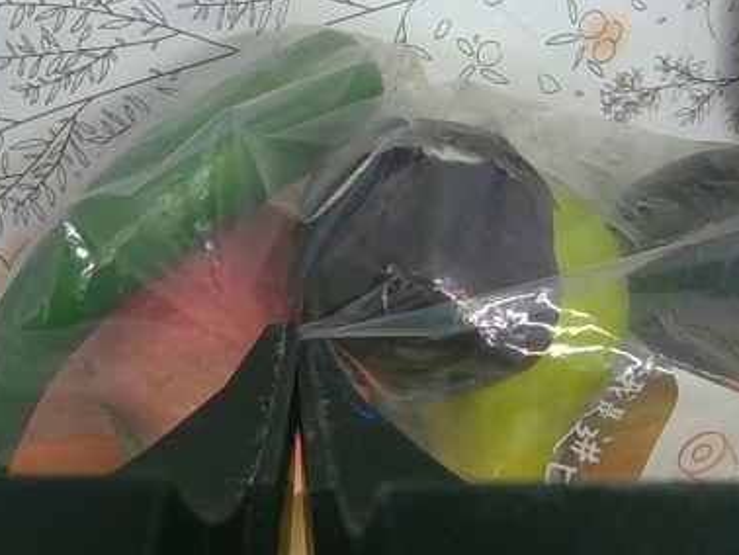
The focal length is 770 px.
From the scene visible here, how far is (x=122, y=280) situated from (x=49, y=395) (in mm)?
30

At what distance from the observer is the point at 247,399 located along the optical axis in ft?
0.340

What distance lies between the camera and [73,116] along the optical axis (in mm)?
200

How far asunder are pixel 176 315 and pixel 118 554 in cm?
13.7

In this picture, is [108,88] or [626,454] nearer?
[626,454]

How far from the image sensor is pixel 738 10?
26.4 cm

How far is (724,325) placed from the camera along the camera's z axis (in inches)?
6.88

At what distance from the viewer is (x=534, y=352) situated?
0.155m

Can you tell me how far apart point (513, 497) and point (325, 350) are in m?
0.097

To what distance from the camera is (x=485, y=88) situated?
23.9 centimetres

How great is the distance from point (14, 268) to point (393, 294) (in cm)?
11.9

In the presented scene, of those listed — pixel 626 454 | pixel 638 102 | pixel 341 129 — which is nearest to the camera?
pixel 626 454

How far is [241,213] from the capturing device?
0.172 metres

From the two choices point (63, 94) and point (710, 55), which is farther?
point (710, 55)

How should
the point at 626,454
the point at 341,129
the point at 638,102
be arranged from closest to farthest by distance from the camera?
the point at 626,454 < the point at 341,129 < the point at 638,102

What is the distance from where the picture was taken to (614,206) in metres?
0.193

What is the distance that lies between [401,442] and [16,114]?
155 mm

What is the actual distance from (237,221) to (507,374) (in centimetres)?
6.7

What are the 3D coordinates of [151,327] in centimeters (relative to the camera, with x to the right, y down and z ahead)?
(-4.8, 1.1, 16.5)

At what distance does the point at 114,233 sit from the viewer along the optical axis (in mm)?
167

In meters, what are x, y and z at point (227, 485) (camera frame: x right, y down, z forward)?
(-0.014, 0.020, 0.075)

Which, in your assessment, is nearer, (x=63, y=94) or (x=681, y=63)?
(x=63, y=94)

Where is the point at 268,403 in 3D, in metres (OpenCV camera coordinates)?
(-0.014, 0.017, 0.103)
